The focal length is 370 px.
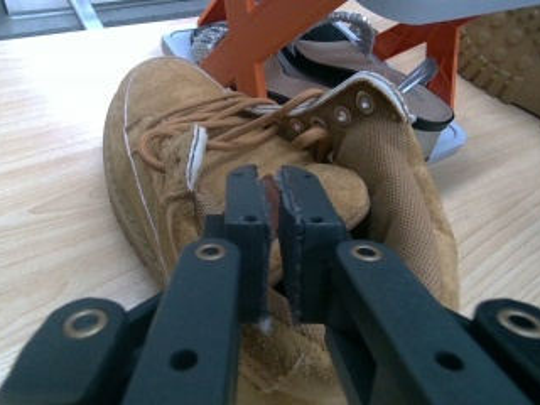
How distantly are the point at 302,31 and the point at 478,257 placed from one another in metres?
0.234

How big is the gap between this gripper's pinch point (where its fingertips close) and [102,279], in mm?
162

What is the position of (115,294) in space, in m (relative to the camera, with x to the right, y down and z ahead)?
(-0.096, 0.057, 0.221)

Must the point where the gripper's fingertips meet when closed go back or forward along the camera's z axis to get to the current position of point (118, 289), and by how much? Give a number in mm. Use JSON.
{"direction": "forward", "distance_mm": 111}

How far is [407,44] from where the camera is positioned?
0.410 m

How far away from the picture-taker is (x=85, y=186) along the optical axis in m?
0.258

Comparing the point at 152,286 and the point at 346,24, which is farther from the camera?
the point at 346,24

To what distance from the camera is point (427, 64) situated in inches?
11.98

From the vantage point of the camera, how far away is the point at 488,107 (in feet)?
1.516

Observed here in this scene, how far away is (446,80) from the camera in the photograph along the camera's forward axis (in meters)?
0.390

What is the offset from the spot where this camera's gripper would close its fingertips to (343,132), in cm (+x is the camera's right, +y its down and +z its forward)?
(2.9, -3.2, 4.9)

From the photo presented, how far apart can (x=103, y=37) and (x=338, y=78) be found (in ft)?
0.804

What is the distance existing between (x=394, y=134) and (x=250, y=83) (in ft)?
0.499

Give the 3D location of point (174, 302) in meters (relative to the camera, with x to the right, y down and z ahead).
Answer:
(-0.016, 0.017, 0.062)

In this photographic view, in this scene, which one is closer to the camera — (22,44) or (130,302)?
(130,302)

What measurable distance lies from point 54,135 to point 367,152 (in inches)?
9.80

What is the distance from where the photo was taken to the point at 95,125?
294 millimetres

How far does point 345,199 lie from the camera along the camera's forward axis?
0.127 metres

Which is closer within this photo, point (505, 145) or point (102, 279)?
point (102, 279)

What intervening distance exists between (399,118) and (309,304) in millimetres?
82

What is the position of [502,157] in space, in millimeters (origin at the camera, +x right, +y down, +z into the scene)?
(247, -48, 407)

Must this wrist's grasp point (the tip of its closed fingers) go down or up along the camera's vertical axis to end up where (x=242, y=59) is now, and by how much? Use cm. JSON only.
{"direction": "up", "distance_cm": 10.4}

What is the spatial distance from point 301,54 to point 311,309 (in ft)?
1.167

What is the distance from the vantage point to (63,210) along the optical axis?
0.244 m

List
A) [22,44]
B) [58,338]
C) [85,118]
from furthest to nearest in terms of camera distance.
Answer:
1. [22,44]
2. [85,118]
3. [58,338]

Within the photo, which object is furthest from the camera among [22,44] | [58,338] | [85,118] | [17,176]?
[22,44]

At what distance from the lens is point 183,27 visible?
40.1 cm
